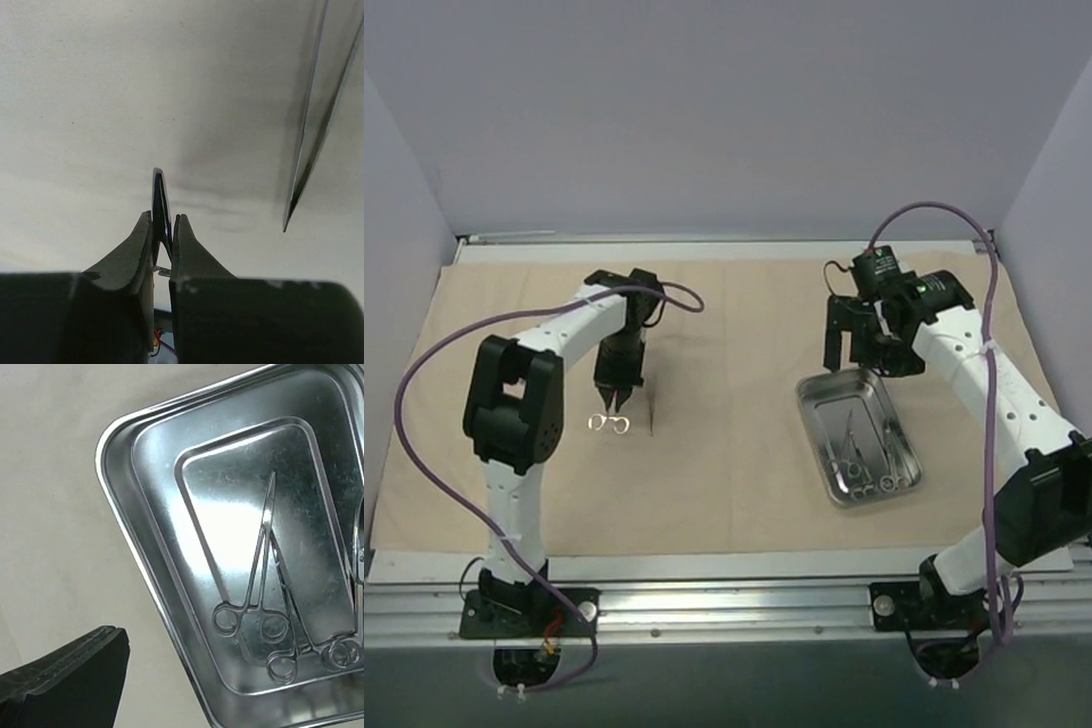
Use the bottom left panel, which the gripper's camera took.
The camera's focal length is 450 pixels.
Operator: depth from camera for the steel tray at column 226, row 484
Robot: 29.9 centimetres
Operator: What distance is the surface at column 130, row 385 from the camera at?
Robot: 28.8 centimetres
Operator: Would the surface at column 298, row 428 be farther from the viewpoint than the surface at column 349, row 661? (Y/N)
Robot: N
Operator: If you stretched a string from the surface at column 298, row 428 straight to the steel tray at column 226, row 484, how long would it be?
Robot: 5.8 centimetres
Operator: I need the depth offset of the surface at column 189, row 555 relative to the surface at column 224, row 371, please.
Robot: 4.5 centimetres
Operator: How far away from the viewer does the surface at column 97, row 589 sit?
Robot: 34.0 centimetres
Operator: The surface at column 174, row 495 is how far from the camera?
Robot: 30.8 centimetres
Operator: The surface at column 189, row 555 from the surface at column 174, row 495, distance?
Robot: 4.4 centimetres
